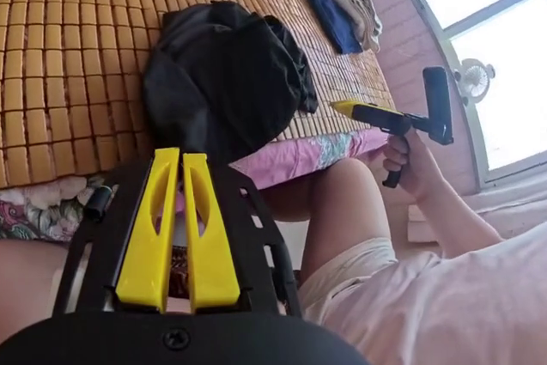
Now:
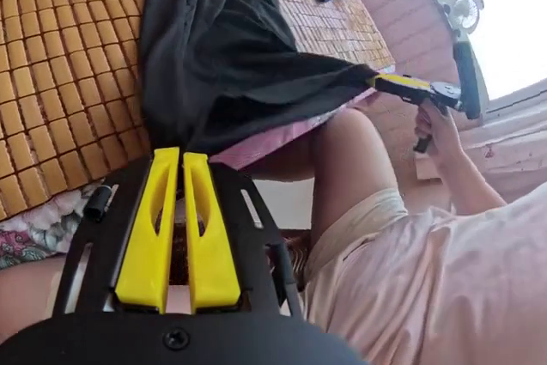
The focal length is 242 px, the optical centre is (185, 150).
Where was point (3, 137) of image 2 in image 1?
[21, 109]
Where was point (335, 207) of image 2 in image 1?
[327, 250]
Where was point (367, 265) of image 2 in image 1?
[357, 303]
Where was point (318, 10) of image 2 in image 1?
[335, 61]
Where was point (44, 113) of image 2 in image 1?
[67, 97]
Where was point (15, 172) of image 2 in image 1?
[26, 144]
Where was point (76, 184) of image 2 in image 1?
[84, 171]
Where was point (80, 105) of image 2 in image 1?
[103, 97]
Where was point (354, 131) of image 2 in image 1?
[354, 181]
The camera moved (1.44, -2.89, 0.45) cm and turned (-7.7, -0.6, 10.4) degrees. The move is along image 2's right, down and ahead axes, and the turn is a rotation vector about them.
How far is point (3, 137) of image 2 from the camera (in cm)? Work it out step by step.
Same point in image 1: (21, 109)
Lens distortion: too large to triangulate
Estimated depth ≈ 22.3 cm
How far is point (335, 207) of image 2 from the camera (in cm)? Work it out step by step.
Same point in image 1: (327, 250)
Lens distortion: too large to triangulate
Estimated depth ≈ 40.2 cm
